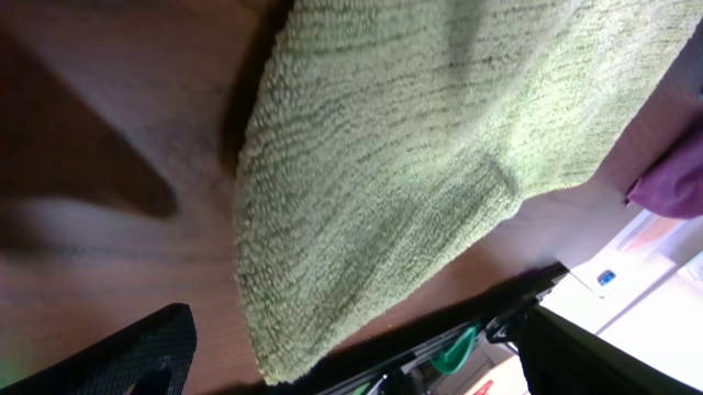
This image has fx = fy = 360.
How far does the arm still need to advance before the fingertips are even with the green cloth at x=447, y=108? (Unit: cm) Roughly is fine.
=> It's 5cm.
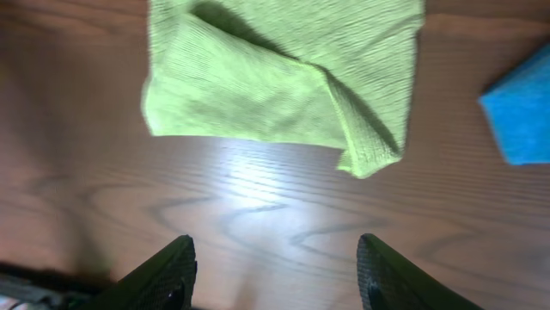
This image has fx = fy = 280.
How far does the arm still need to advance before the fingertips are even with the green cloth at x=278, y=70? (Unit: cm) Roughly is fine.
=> It's 18cm.
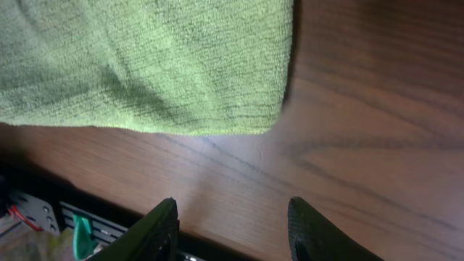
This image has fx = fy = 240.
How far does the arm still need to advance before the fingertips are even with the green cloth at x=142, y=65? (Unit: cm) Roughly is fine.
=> It's 11cm.
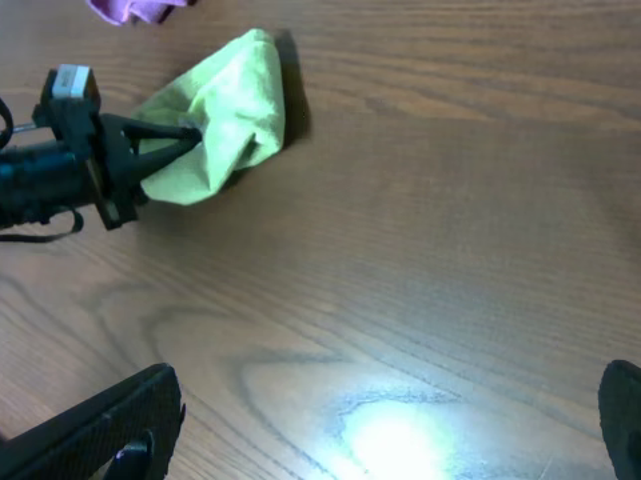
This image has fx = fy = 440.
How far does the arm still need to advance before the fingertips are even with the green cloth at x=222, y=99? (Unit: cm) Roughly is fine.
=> It's 30cm.
